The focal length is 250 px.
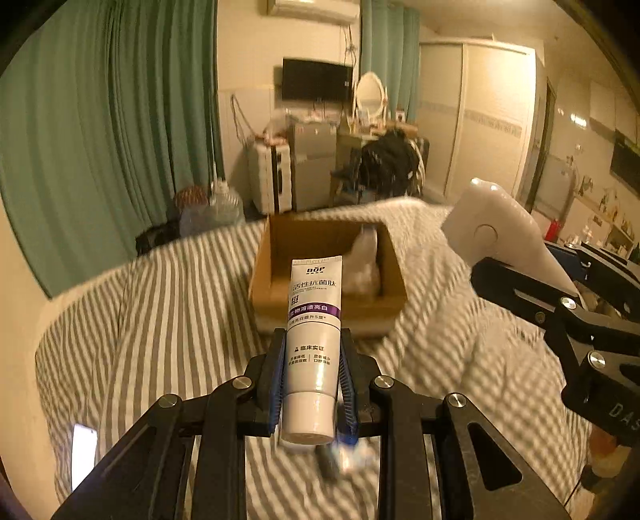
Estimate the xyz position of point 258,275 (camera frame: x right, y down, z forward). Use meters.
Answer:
(-0.073, 0.003, 0.333)

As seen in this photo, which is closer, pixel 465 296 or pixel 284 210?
pixel 465 296

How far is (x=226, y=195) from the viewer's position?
1.53m

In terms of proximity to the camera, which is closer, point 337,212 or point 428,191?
point 337,212

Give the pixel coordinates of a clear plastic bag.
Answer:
(362, 263)

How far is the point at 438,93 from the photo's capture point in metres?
1.90

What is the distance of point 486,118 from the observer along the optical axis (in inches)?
61.13

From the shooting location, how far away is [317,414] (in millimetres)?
80

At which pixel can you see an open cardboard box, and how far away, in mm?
[279,256], 453 mm

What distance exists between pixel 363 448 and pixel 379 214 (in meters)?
0.57

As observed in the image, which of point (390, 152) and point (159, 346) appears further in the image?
point (390, 152)

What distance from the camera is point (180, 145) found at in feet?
5.59

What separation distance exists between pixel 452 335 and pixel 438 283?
0.14 metres

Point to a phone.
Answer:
(83, 456)

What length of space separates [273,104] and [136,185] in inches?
53.28

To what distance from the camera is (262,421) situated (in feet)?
0.21

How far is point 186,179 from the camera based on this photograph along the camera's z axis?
1.92 m

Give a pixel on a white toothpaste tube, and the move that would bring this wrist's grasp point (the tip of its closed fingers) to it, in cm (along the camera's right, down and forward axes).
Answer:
(314, 327), offset (0.2, -1.2, -2.8)

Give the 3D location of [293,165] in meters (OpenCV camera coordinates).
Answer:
(-0.147, -0.854, 1.827)

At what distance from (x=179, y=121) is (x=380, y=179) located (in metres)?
1.70

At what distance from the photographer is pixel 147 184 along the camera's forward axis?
66.02 inches
